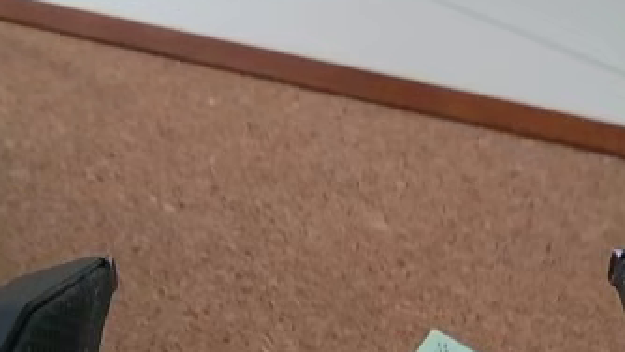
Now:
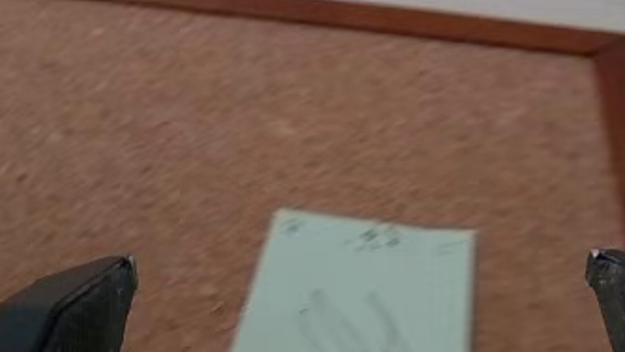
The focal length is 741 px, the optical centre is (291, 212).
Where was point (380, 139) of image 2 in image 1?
[468, 243]
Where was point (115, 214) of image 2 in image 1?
[217, 295]
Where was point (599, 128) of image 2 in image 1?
out of view
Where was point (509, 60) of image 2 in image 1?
[602, 168]
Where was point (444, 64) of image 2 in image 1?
[537, 166]
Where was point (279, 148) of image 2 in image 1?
[371, 243]
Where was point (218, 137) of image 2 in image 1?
[315, 225]
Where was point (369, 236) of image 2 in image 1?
[447, 345]
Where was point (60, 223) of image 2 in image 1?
[168, 299]
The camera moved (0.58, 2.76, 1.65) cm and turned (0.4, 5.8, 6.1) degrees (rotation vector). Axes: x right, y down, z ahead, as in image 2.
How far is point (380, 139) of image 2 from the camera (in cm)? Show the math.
In image 1: (468, 243)
Lens distortion: small
Corrected for the turn = (468, 243) rotated by (-0.4, -5.8, -6.1) degrees = (393, 233)
Parallax in y = 233 - 139 = 94 px
Pixels from centre = 233 - 212 = 21 px
Depth = (focal length * move down - pixels from centre * move ahead) / parallax = (741 * 2.76 - 21 * 1.65) / 94 = (2045.16 - 34.65) / 94 = 2010.51 / 94 = 21.4 cm
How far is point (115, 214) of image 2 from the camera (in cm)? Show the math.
In image 1: (217, 295)
Lens distortion: small
Corrected for the turn = (217, 295) rotated by (-0.4, -5.8, -6.1) degrees = (150, 313)
Parallax in y = 313 - 214 = 99 px
Pixels from centre = 313 - 212 = 101 px
Depth = (focal length * move down - pixels from centre * move ahead) / parallax = (741 * 2.76 - 101 * 1.65) / 99 = (2045.16 - 166.65) / 99 = 1878.51 / 99 = 19.0 cm
